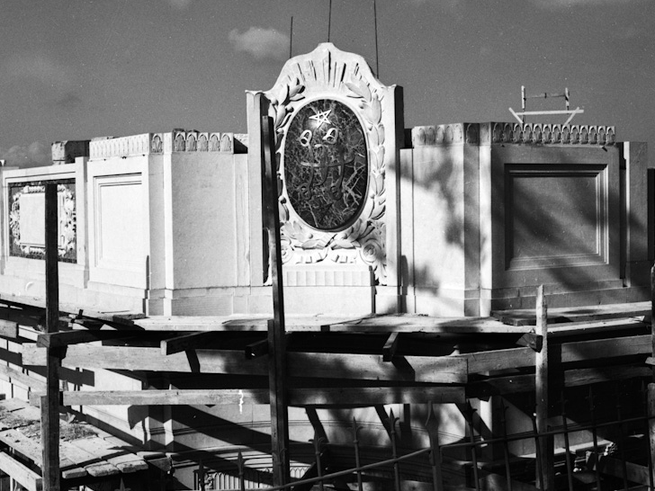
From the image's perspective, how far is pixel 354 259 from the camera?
11.9 metres

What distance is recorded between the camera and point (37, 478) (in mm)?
11145

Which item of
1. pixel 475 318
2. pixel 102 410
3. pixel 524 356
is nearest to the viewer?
pixel 524 356

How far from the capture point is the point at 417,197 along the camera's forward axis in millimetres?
11481

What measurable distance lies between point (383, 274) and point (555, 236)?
223 centimetres

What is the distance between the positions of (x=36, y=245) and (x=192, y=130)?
4942 millimetres

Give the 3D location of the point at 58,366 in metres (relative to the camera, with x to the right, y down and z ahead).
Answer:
(-2.80, 1.25, 9.62)

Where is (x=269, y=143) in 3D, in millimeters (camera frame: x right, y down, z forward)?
(-549, -968, 8659)

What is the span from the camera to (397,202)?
11.6m

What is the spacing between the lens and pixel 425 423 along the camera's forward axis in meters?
11.3

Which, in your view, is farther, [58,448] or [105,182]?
[105,182]

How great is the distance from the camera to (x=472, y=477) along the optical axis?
10641mm

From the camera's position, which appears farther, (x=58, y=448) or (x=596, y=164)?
(x=596, y=164)

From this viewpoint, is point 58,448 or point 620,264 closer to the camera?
point 58,448

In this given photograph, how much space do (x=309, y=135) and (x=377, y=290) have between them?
2260 mm

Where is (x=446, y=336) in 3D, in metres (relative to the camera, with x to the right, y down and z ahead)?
(1.36, 1.04, 10.45)

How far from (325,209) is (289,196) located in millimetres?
547

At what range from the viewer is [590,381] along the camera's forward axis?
9085 millimetres

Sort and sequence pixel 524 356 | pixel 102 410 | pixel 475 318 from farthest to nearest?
pixel 102 410 → pixel 475 318 → pixel 524 356

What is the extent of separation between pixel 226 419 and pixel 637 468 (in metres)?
5.11

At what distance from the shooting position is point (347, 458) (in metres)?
11.7

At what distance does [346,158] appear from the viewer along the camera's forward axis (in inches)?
470

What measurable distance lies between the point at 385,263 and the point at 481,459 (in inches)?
107
